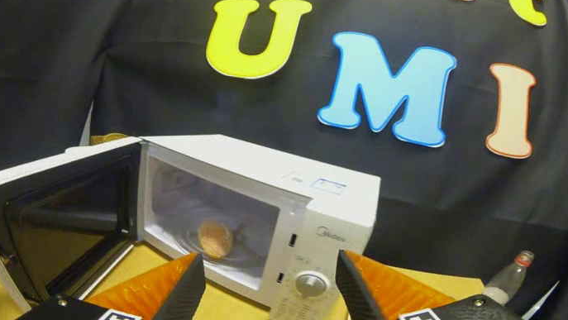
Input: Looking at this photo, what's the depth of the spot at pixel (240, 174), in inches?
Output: Around 13.7 inches.
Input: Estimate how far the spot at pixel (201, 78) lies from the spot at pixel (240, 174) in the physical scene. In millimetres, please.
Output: Around 594 millimetres.
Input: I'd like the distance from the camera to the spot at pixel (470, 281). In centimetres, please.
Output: Around 46.3 centimetres.
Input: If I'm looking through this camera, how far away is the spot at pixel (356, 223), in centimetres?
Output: Around 27.9 centimetres.
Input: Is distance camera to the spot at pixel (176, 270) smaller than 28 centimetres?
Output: Yes.
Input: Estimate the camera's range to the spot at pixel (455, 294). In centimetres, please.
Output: Around 41.5 centimetres.
